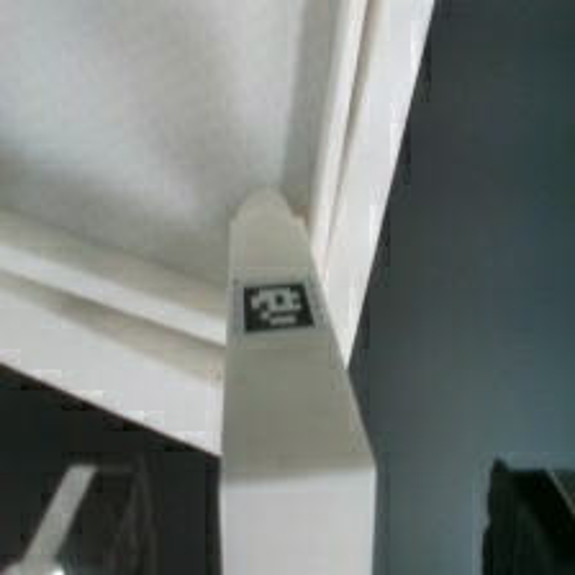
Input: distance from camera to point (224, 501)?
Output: ~3.0 inches
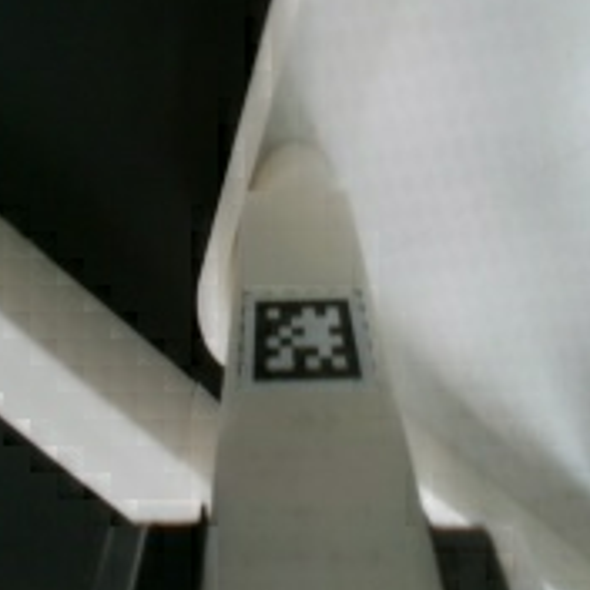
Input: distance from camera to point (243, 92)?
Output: ~6.8 inches
